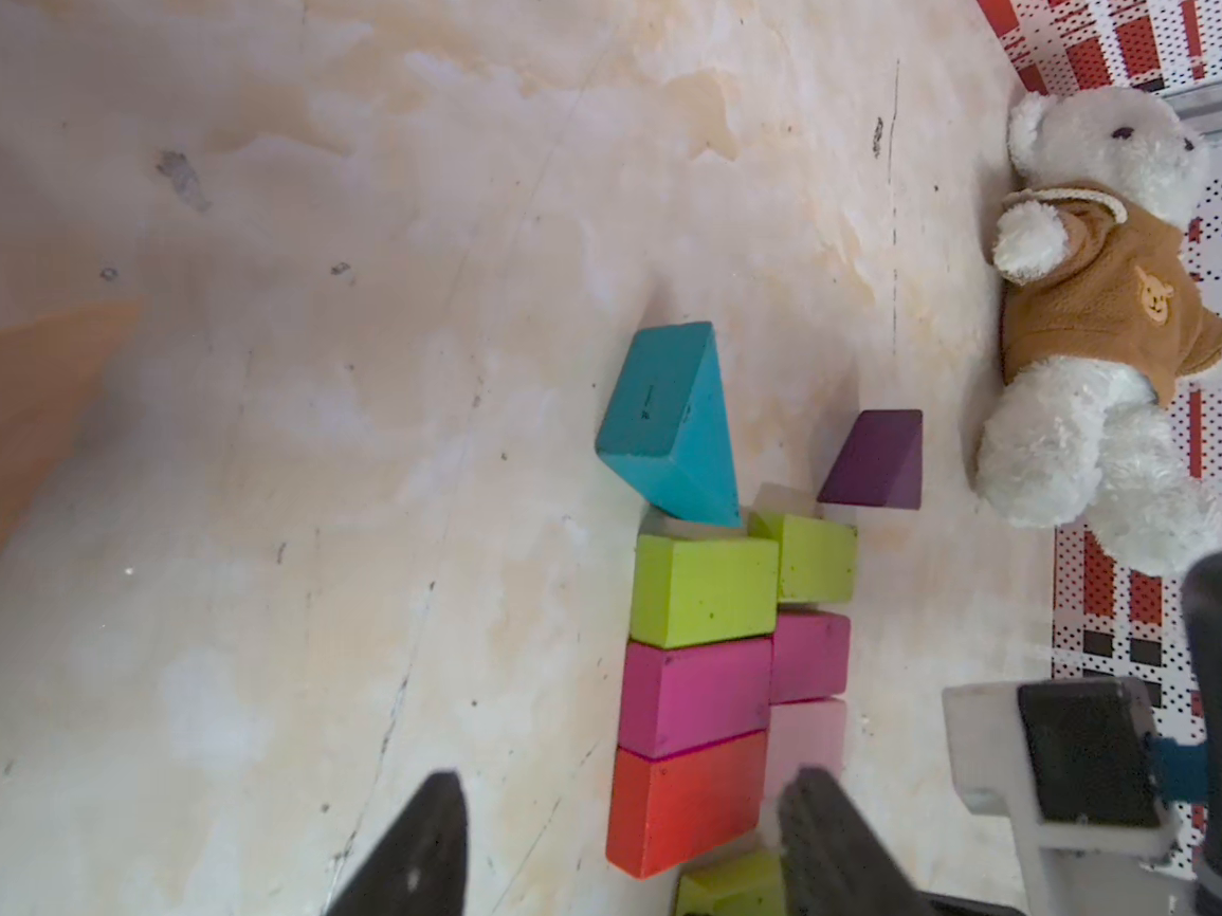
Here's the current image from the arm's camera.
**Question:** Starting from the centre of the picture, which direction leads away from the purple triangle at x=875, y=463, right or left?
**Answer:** Left

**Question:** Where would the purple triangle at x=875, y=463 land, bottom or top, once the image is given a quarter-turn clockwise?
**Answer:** Bottom

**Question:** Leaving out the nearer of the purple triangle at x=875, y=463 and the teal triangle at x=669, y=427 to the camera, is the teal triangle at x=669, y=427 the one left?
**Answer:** No

